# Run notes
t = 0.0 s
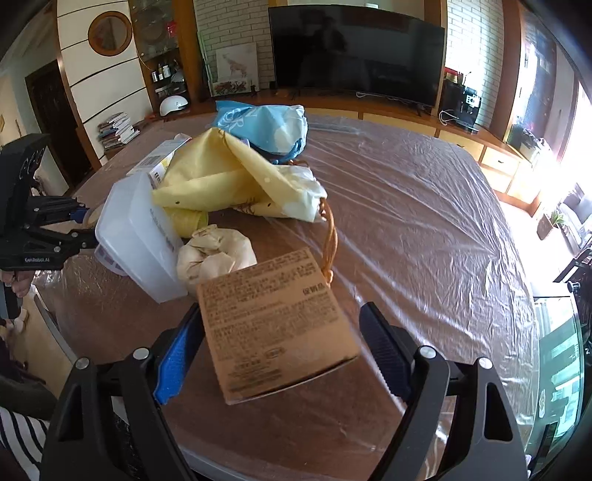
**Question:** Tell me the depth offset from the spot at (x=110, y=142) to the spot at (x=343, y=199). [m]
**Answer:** about -1.084 m

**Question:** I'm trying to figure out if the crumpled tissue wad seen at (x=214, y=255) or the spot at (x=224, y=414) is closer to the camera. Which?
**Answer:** the spot at (x=224, y=414)

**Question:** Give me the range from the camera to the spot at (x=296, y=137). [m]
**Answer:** about 0.231 m

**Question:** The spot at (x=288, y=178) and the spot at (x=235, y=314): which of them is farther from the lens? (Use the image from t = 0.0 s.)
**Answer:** the spot at (x=288, y=178)

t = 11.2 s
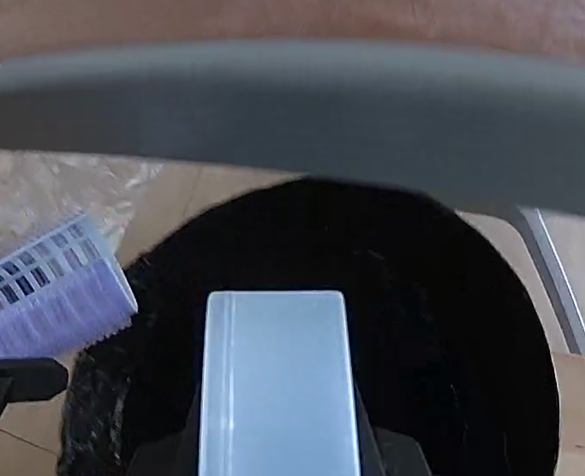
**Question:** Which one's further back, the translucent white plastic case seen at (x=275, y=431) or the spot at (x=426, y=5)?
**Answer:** the spot at (x=426, y=5)

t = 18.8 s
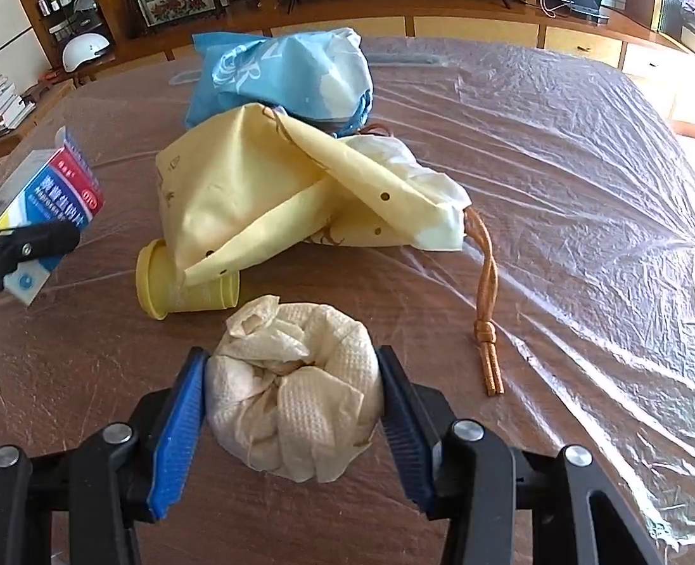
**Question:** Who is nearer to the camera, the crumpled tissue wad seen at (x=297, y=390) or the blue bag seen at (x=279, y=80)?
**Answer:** the crumpled tissue wad

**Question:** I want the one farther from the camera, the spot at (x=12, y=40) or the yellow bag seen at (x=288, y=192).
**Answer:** the spot at (x=12, y=40)

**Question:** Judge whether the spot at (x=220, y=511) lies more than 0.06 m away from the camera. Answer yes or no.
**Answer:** yes

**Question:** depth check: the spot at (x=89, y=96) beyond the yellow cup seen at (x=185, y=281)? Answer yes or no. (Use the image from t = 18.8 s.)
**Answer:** yes

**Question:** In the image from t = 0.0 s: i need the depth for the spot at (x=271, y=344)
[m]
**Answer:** about 0.083 m

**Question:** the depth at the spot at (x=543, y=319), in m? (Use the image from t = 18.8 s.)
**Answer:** about 0.160 m

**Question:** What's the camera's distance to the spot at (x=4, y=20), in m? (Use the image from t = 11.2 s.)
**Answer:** about 0.227 m

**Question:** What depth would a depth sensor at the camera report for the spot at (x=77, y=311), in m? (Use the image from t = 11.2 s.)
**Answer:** about 0.156 m

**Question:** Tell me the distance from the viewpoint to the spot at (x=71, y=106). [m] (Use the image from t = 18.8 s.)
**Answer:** about 0.366 m

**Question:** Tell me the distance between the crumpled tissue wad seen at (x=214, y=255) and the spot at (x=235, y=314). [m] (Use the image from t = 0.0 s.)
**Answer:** about 0.060 m

